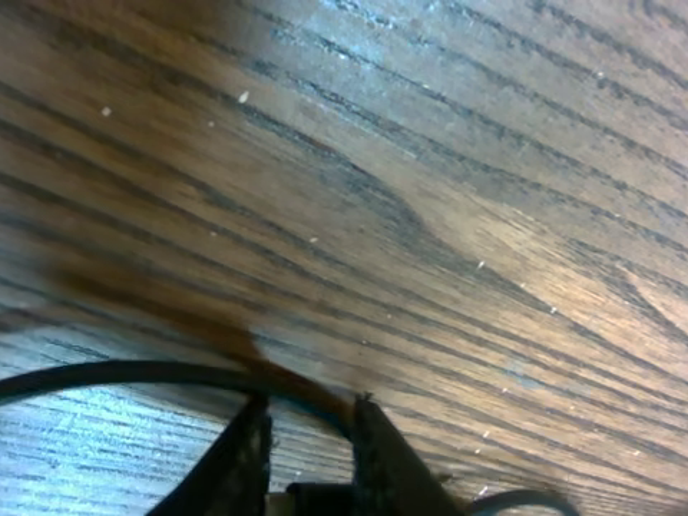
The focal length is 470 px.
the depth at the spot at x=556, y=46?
80 millimeters or so.
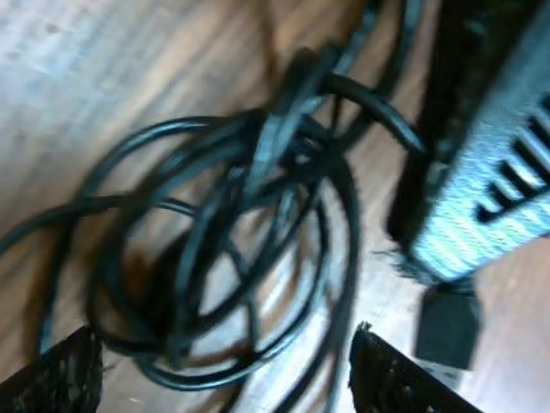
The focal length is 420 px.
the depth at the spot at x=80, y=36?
125 millimeters or so.
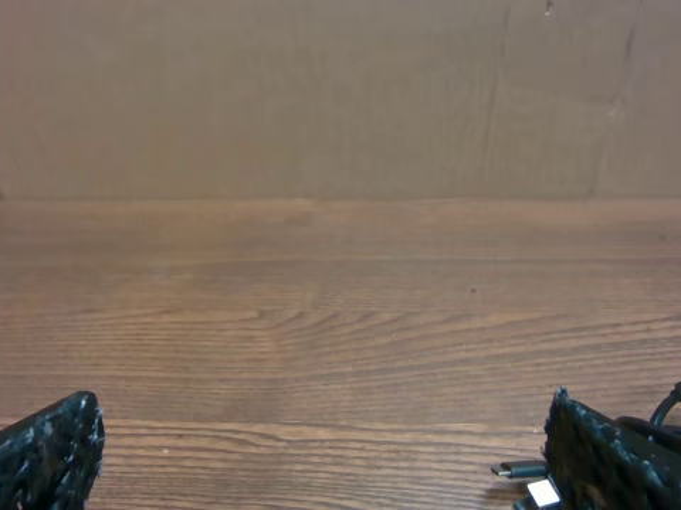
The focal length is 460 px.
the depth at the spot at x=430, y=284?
435 millimeters or so.
